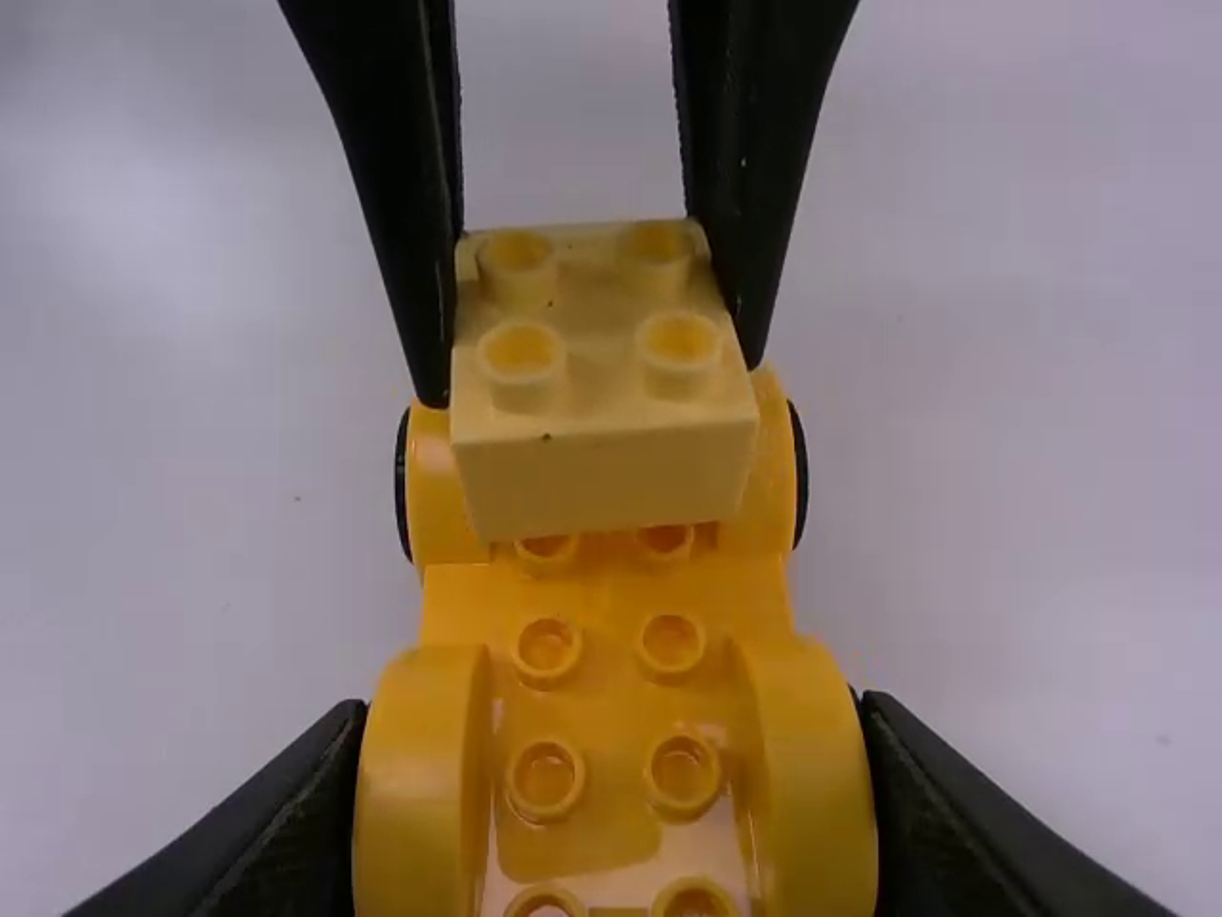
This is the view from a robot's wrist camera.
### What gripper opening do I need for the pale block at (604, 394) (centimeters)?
3 centimeters, roughly.

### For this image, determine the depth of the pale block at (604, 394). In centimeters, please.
That's 8 centimeters.

